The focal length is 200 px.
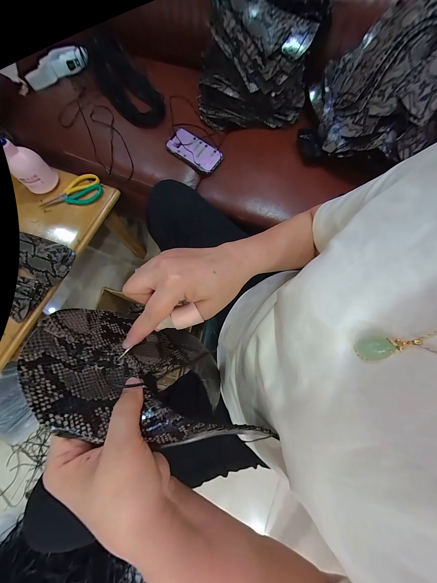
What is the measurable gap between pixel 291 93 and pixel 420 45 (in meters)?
0.261

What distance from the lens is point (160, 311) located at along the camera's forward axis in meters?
0.181

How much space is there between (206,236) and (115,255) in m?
0.680

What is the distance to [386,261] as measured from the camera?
15.9 cm

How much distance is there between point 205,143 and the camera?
1.912ft

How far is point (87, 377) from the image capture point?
16.7 cm

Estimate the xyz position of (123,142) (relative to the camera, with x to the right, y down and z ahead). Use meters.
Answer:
(-0.288, -0.454, 0.614)

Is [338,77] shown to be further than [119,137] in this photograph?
No

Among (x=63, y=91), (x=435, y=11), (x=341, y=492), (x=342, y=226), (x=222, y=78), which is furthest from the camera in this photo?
(x=63, y=91)

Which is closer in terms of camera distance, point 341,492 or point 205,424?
point 341,492

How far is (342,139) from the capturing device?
477 mm

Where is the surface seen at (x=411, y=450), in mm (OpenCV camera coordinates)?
(107, 88, 112)

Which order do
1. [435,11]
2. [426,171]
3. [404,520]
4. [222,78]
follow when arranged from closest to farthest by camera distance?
[404,520]
[426,171]
[435,11]
[222,78]

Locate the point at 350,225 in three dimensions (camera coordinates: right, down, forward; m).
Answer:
(0.134, -0.066, 0.205)

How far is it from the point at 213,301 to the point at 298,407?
0.372ft

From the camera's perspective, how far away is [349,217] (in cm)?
25.4

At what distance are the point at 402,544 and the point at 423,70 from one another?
2.234ft

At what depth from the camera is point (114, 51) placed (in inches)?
30.87

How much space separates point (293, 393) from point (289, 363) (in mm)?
29

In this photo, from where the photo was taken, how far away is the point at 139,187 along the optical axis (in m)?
0.612

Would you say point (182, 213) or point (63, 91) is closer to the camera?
point (182, 213)

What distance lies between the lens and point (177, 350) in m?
0.245

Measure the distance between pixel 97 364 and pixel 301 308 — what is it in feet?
0.645
